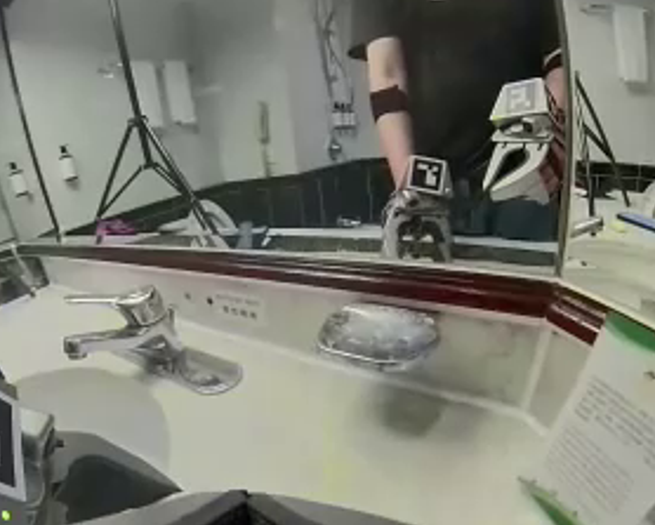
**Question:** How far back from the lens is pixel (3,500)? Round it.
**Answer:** Around 0.08 m.

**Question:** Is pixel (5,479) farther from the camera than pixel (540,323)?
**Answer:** no

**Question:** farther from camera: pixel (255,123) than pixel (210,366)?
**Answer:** yes

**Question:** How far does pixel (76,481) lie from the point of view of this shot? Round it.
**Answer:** The camera is 0.15 m from pixel (76,481).

